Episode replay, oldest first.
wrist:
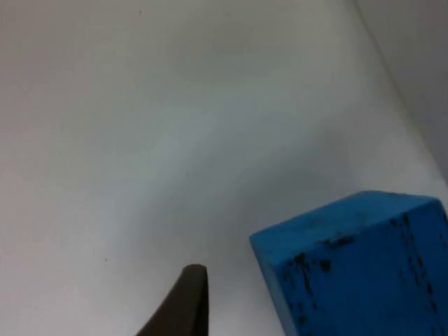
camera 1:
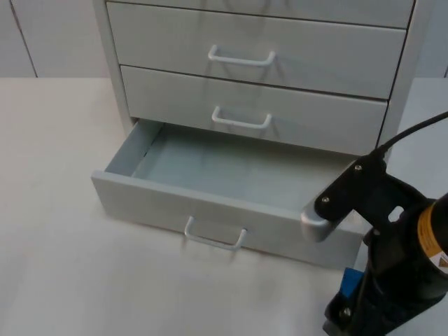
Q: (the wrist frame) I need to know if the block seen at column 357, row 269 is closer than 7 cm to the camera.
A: no
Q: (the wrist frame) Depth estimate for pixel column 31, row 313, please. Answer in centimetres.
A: About 15.5 cm.
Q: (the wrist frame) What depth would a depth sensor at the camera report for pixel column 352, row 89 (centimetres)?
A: The depth is 16.8 cm.
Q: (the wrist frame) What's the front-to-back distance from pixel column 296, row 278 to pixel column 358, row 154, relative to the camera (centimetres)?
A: Pixel column 358, row 154 is 5.5 cm farther back.
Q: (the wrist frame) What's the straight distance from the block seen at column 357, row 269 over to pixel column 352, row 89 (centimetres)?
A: I'd say 8.1 cm.
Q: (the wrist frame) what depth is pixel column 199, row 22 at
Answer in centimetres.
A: That's 16.3 cm.
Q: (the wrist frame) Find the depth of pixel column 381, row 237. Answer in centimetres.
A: The camera is 11.5 cm from pixel column 381, row 237.
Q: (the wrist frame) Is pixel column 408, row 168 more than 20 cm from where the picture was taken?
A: no
